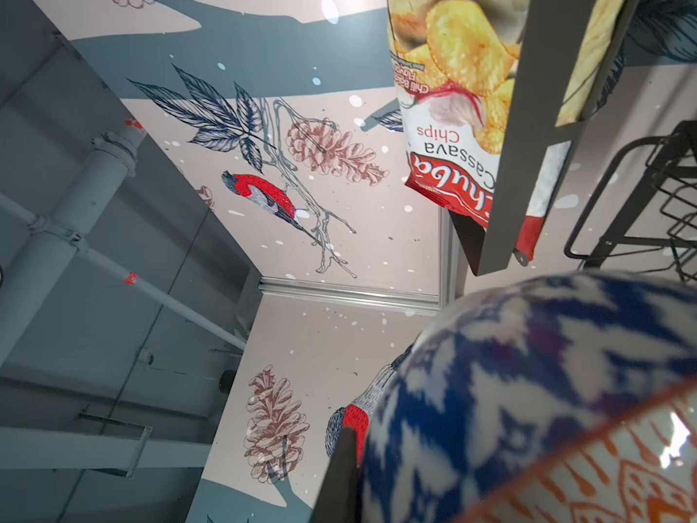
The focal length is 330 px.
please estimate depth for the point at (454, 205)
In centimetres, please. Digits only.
38.4

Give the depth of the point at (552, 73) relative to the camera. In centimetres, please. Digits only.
18.4

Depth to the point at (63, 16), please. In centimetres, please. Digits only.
44.4

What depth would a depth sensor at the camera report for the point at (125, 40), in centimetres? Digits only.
45.1

